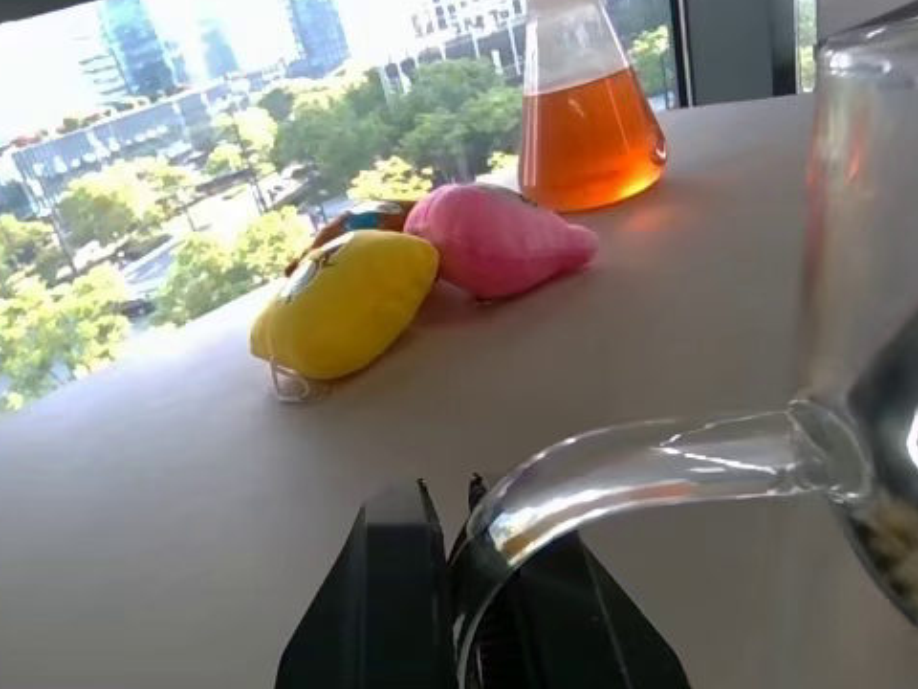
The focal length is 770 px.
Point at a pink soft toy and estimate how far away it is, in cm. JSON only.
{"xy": [503, 245], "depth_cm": 37.4}
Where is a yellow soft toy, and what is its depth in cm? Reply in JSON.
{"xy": [358, 288], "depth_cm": 35.8}
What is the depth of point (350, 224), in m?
0.44
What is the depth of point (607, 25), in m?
0.46
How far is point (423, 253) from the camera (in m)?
0.37
